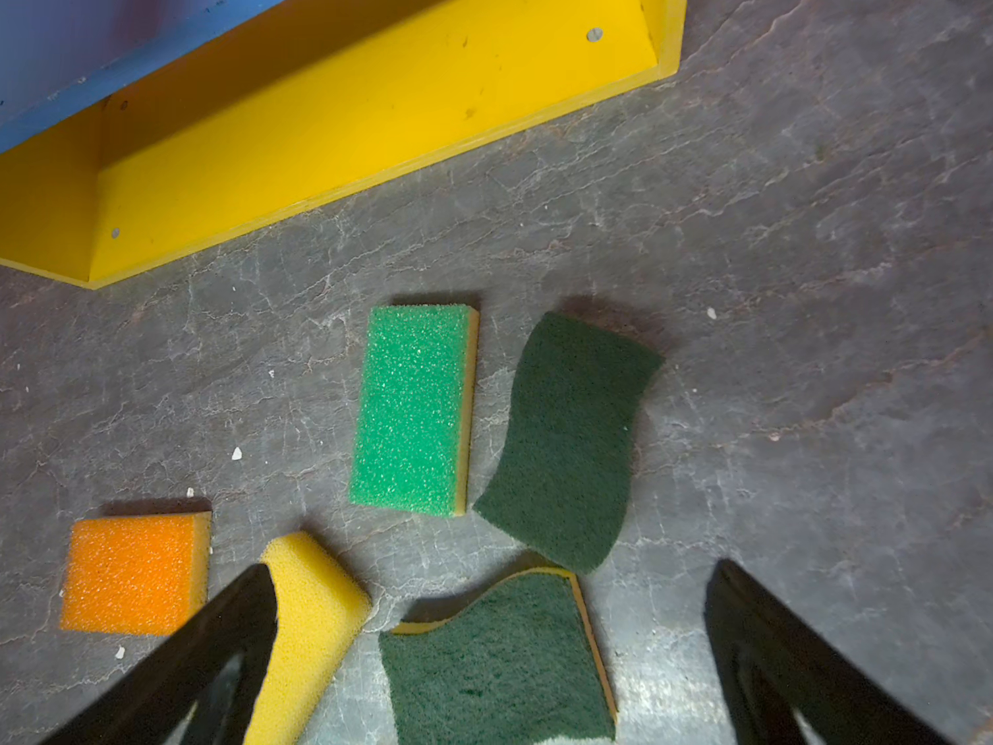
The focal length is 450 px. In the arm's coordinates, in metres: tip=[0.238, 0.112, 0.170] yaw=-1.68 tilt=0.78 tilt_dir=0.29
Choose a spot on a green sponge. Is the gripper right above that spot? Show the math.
Green sponge: at (555, 499)
Going straight down, the gripper lands at: (577, 514)
Error right in the image ≈ -0.011 m
Error up in the image ≈ 0.007 m
Image right, in the arm's axes = (cos(yaw), sin(yaw)) = (cos(-1.68), sin(-1.68)) = (-0.109, -0.994)
Image up, in the arm's axes = (-sin(yaw), cos(yaw)) = (0.994, -0.109)
Move = error right · image right + error up · image up = -0.011 · (-0.109, -0.994) + 0.007 · (0.994, -0.109) = (0.008, 0.010) m
New position = tip + move = (0.238, 0.112) + (0.008, 0.010) = (0.246, 0.122) m
Distance to move = √(0.008² + 0.010²) = 0.013 m
Lined up (within 0.02 m)? 0.013 < 0.02, so yes
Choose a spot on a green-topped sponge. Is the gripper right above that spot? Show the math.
Green-topped sponge: at (499, 677)
Going straight down, the gripper lands at: (577, 514)
Error right in the image ≈ -0.042 m
Error up in the image ≈ -0.072 m
Image right, in the arm's axes = (cos(yaw), sin(yaw)) = (cos(-1.68), sin(-1.68)) = (-0.109, -0.994)
Image up, in the arm's axes = (-sin(yaw), cos(yaw)) = (0.994, -0.109)
Move = error right · image right + error up · image up = -0.042 · (-0.109, -0.994) + (-0.072) · (0.994, -0.109) = (-0.067, 0.050) m
New position = tip + move = (0.238, 0.112) + (-0.067, 0.050) = (0.171, 0.162) m
Distance to move = √((-0.067)² + 0.050²) = 0.084 m
Lined up (within 0.02 m)? 0.084 ≥ 0.02, so no
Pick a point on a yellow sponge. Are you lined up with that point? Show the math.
Yellow sponge: at (323, 606)
Going straight down, the gripper lands at: (577, 514)
Error right in the image ≈ -0.144 m
Error up in the image ≈ -0.050 m
Image right, in the arm's axes = (cos(yaw), sin(yaw)) = (cos(-1.68), sin(-1.68)) = (-0.109, -0.994)
Image up, in the arm's axes = (-sin(yaw), cos(yaw)) = (0.994, -0.109)
Move = error right · image right + error up · image up = -0.144 · (-0.109, -0.994) + (-0.050) · (0.994, -0.109) = (-0.034, 0.149) m
New position = tip + move = (0.238, 0.112) + (-0.034, 0.149) = (0.204, 0.261) m
Distance to move = √((-0.034)² + 0.149²) = 0.153 m
Lined up (within 0.02 m)? 0.153 ≥ 0.02, so no
